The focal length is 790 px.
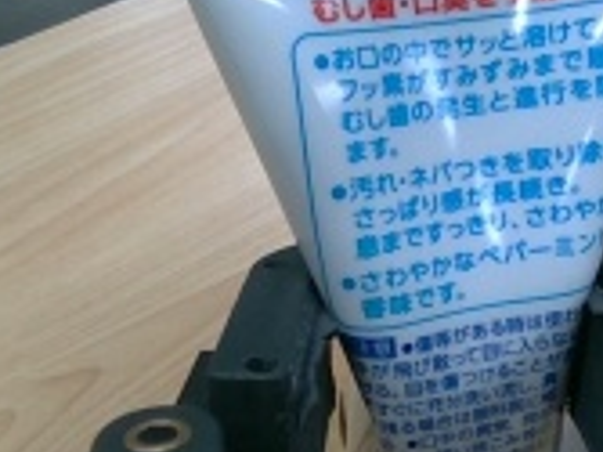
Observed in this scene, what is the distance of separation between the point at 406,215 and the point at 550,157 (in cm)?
1.7

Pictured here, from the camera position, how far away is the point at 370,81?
8.1cm

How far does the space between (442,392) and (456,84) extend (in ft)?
0.119

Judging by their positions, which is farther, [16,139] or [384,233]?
[16,139]

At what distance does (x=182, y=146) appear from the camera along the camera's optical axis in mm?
302

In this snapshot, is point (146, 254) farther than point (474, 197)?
Yes

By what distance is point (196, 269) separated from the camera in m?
0.258

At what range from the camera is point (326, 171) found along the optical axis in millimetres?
84

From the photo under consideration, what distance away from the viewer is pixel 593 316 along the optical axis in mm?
89

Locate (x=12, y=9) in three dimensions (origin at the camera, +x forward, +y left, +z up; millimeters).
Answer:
(1486, 518, 390)

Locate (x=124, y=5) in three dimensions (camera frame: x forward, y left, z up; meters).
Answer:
(0.379, 0.081, 0.102)

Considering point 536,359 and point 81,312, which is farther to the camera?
point 81,312

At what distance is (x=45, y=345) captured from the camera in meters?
0.242

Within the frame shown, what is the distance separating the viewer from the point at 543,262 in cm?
8.7

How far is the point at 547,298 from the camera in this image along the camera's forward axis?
89mm

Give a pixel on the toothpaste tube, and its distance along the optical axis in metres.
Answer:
[474,139], 0.083 metres

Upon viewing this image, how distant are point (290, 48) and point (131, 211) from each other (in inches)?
8.20

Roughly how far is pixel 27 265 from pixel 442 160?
0.695ft
